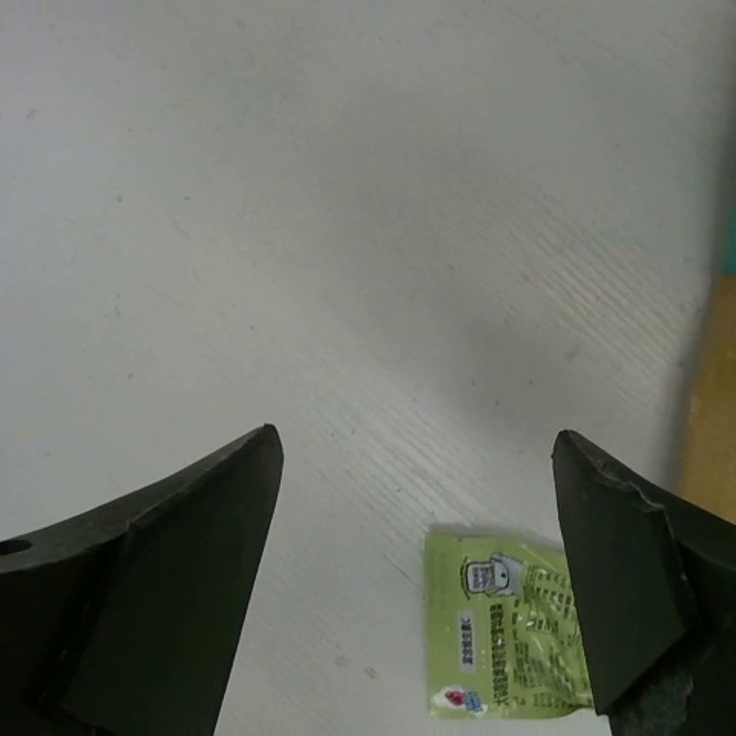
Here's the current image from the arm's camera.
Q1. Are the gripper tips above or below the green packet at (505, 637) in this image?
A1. Above.

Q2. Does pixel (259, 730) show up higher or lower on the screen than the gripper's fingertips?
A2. Lower.

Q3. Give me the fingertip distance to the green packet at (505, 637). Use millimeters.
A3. 164 mm.

